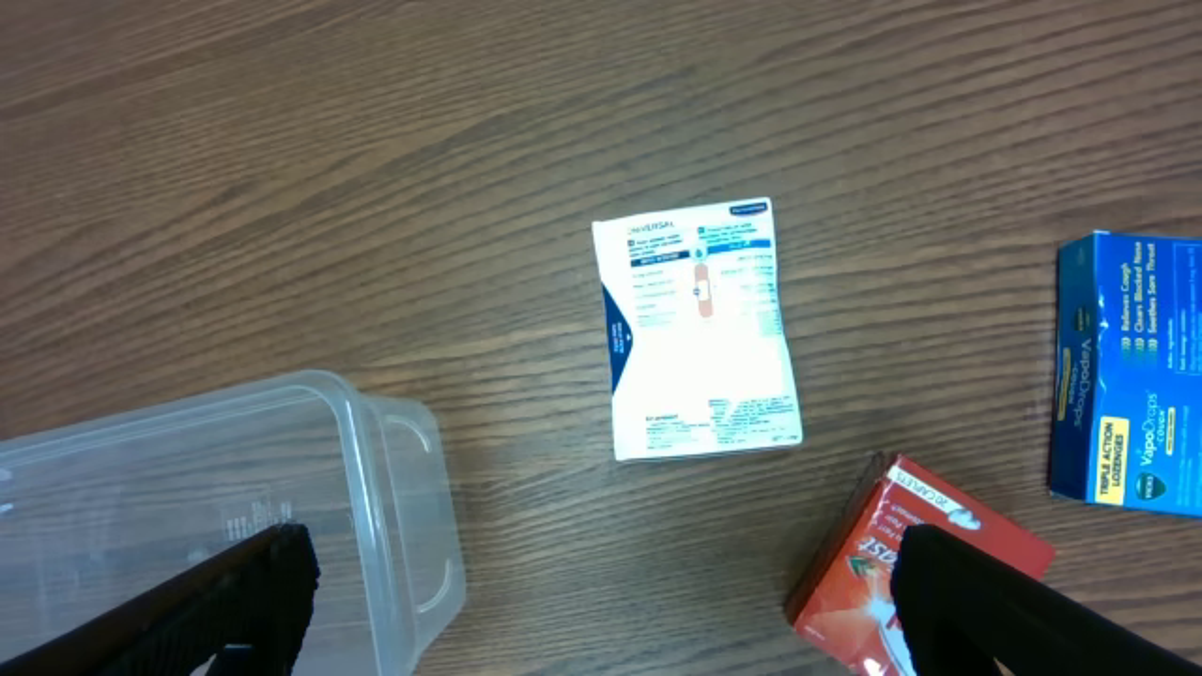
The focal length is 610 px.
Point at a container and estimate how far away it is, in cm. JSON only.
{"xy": [136, 489], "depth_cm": 34.2}
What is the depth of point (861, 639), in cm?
24.4
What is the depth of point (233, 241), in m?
0.350
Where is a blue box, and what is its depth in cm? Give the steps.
Pixel: (1129, 331)
Edges: (1125, 506), (1137, 234)
Apparent size = √((1137 − 1125)² + (506 − 234)²) = 272 px
Real size ≈ 11.2 cm
Depth = focal length × real size / apparent size = 610 × 11.2 / 272 = 25.1 cm
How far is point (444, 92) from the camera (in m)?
0.340
